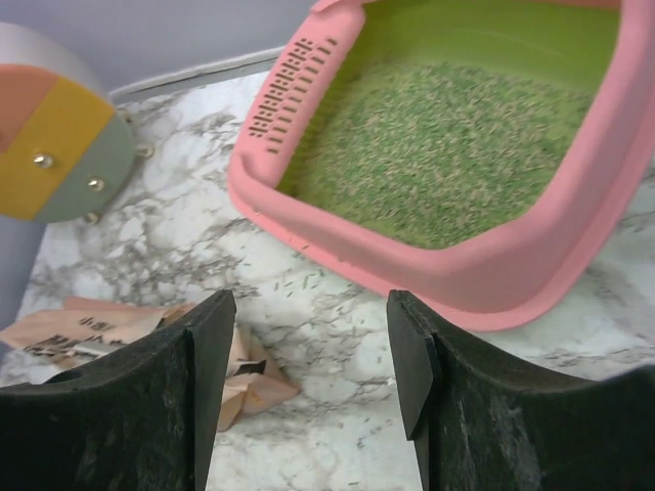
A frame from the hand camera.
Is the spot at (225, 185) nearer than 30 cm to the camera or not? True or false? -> false
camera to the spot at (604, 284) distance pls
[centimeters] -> 32.4 cm, roughly.
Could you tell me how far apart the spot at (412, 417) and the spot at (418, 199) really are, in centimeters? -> Roughly 32.0 cm.
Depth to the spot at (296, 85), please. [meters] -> Depth: 0.425 m.
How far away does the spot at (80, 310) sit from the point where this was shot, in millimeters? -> The camera is 424 mm from the spot at (80, 310).
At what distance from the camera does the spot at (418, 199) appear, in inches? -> Looks like 16.2 in.
